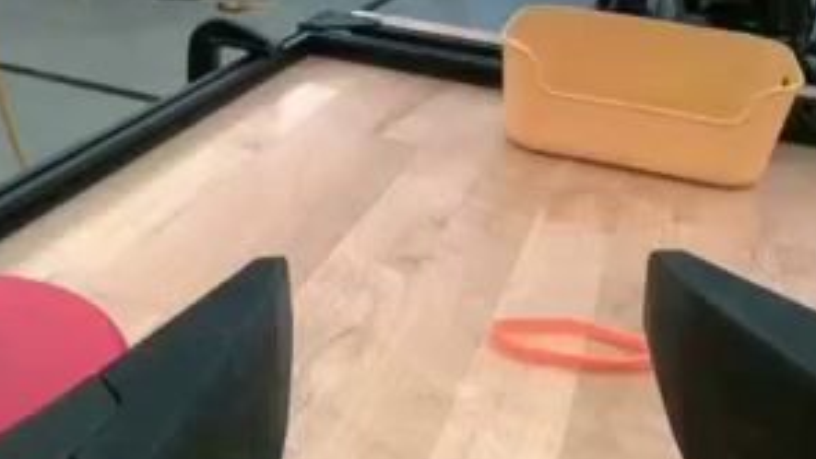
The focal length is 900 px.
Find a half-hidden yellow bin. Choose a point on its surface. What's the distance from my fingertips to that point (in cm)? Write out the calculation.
Where the fingertips would meet: pixel (464, 281), depth ≈ 11.0 cm
Half-hidden yellow bin: pixel (659, 114), depth ≈ 59.0 cm
Ahead = object depth - fingertip depth = 59.0 - 11.0 = 48.0 cm
Right of the fingertips ≈ 17.3 cm
Down from the fingertips ≈ -2.6 cm
Distance = √(ahead² + right² + down²) = √(48.0² + 17.3² + (-2.6)²) = 51.1 cm
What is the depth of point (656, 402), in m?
0.384
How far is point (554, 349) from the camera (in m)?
0.416
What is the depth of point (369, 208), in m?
0.539
